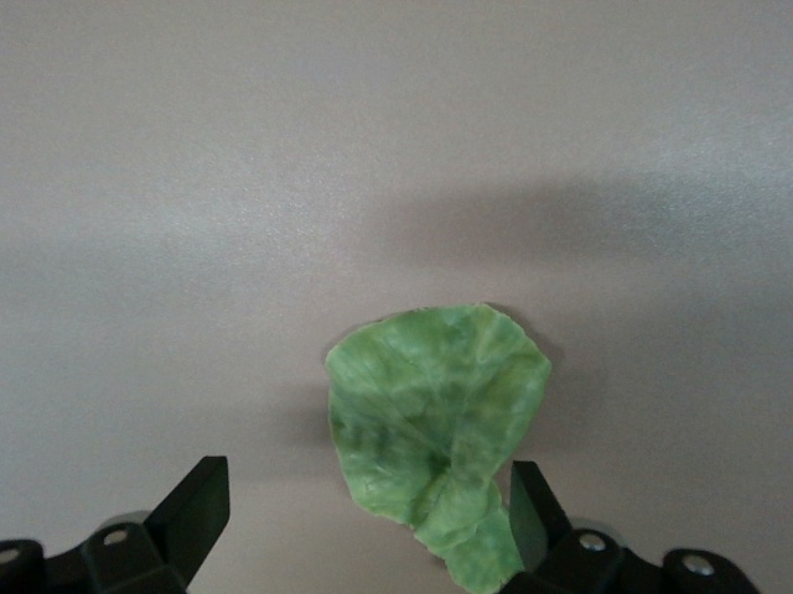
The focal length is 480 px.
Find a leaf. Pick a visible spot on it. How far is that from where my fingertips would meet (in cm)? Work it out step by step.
Where the fingertips would meet: at (370, 483), depth ≈ 16.4 cm
Leaf: at (436, 386), depth ≈ 20.4 cm
Ahead = object depth - fingertip depth = 20.4 - 16.4 = 4.0 cm
Right of the fingertips ≈ 2.6 cm
Down from the fingertips ≈ -2.6 cm
Distance = sqrt(ahead^2 + right^2 + down^2) = sqrt(4.0^2 + 2.6^2 + (-2.6)^2) = 5.4 cm
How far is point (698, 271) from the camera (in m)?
0.193
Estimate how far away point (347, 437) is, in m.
0.210
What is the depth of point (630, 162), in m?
0.188
